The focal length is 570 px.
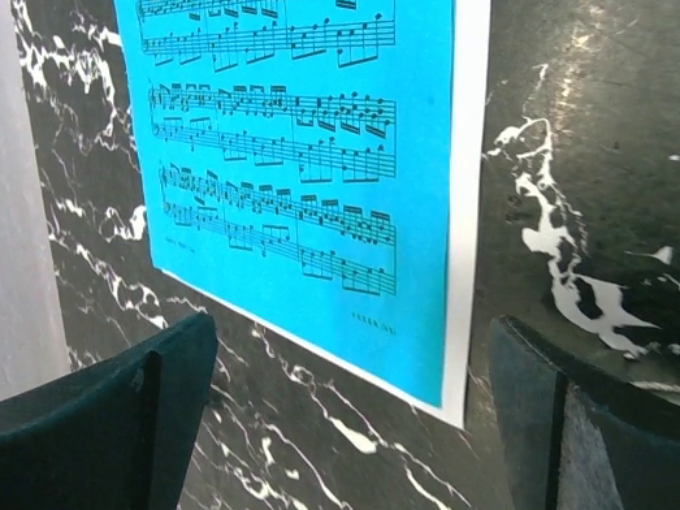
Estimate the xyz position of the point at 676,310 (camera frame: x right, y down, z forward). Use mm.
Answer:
(78, 13, 125)

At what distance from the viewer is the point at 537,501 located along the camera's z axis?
4.10 inches

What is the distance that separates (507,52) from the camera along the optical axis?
0.461 feet

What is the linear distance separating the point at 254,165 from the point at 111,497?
16.1 cm

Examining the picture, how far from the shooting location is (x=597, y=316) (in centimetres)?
13.9

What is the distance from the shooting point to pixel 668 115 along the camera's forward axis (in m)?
0.116

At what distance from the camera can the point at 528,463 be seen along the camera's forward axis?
0.110 metres

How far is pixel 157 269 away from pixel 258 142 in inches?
5.43

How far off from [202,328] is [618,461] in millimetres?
102

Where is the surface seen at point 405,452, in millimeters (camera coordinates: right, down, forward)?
(25, 74, 209)

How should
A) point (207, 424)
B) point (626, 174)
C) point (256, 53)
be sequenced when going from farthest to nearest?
point (207, 424), point (256, 53), point (626, 174)

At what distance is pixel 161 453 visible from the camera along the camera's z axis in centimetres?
11.5

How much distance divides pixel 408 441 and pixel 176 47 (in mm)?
196

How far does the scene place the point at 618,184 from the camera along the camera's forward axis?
12.8 centimetres

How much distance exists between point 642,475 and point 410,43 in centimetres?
13.3

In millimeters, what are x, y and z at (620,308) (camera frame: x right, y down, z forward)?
(69, 13, 134)

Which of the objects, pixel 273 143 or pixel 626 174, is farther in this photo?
pixel 273 143

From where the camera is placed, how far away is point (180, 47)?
0.841ft

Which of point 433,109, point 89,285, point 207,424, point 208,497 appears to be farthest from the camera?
point 89,285

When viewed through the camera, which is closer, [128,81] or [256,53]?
[256,53]

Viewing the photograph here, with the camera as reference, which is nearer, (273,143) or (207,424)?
(273,143)

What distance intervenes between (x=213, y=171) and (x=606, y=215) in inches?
7.04

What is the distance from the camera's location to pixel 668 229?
122 mm
